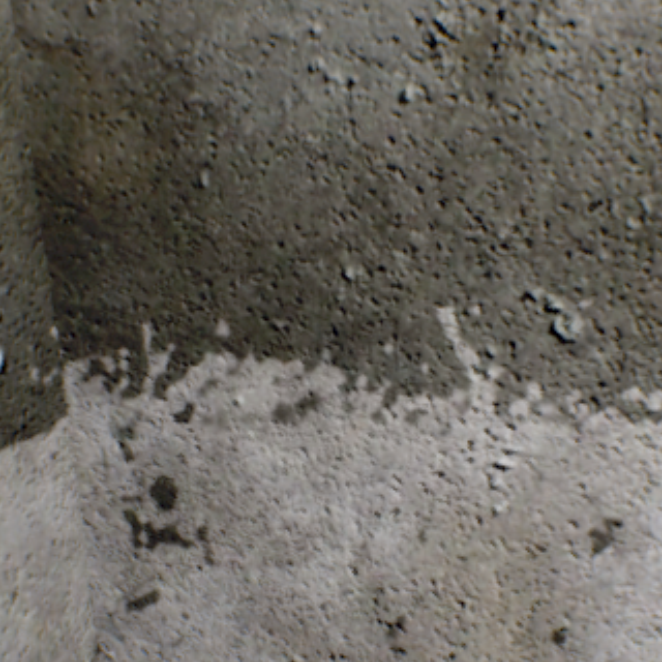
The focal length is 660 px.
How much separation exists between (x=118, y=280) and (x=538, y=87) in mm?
481

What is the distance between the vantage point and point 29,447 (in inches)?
27.7

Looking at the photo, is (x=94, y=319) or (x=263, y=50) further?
(x=94, y=319)

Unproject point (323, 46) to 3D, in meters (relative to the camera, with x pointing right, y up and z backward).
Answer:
(-0.01, 0.28, -0.71)

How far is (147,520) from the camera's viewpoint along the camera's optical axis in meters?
0.77

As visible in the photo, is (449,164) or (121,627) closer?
(449,164)

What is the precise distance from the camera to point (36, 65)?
0.76m

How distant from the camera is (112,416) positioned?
2.54 feet

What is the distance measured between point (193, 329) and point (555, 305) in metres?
0.39

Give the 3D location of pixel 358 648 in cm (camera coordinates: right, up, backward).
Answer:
(3, -38, -74)

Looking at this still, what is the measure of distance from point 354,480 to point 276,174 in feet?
1.12

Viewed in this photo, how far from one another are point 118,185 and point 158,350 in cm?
18

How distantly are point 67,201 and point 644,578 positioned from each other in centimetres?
76

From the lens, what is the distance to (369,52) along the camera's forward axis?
0.70 metres

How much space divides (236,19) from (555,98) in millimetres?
326

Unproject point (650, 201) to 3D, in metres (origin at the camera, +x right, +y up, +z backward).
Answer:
(0.31, 0.12, -0.67)

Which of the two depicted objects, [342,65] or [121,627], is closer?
[342,65]

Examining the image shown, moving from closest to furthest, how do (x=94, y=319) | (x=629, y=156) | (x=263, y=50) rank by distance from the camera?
(x=629, y=156) → (x=263, y=50) → (x=94, y=319)

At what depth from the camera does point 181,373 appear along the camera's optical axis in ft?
2.49

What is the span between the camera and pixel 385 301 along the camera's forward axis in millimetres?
716

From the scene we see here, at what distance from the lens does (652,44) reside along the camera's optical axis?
2.16 feet

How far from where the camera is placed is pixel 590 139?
67 cm

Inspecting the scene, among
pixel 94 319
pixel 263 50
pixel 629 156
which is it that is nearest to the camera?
pixel 629 156
